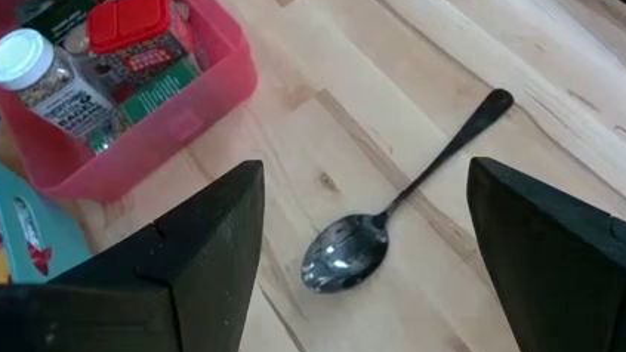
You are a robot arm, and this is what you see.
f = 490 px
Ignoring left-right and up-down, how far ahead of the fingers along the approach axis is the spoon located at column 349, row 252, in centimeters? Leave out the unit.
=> 17
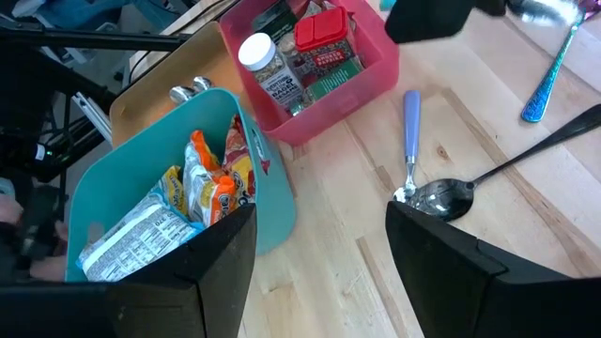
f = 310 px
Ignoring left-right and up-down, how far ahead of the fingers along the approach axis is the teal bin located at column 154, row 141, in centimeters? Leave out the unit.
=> 29
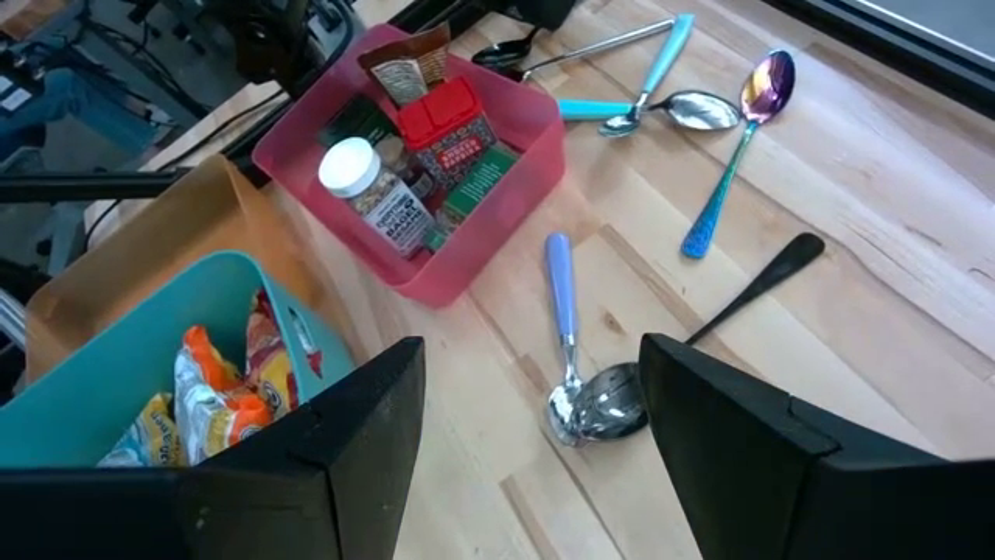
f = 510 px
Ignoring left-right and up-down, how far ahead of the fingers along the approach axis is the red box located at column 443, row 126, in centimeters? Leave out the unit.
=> 30
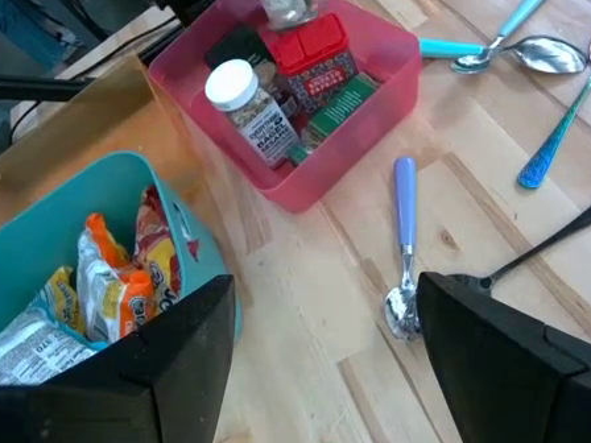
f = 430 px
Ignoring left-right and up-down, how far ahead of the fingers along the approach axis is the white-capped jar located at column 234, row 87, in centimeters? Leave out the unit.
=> 27
